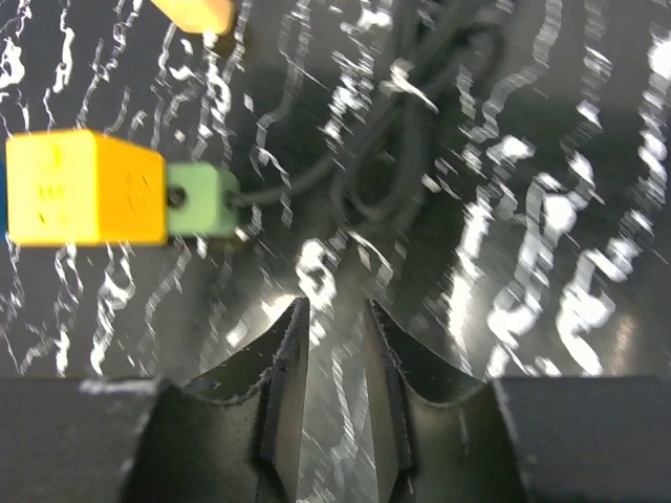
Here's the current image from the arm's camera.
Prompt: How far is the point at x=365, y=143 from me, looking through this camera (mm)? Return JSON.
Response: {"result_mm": 260}

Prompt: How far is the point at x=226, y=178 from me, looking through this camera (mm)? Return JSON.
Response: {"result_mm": 286}

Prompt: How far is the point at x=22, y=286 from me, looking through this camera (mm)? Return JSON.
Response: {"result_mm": 338}

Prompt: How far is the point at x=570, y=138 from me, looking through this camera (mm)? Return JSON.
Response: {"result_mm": 251}

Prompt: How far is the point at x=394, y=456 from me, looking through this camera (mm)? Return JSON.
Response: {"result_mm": 71}

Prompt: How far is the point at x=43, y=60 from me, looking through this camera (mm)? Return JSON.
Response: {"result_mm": 338}

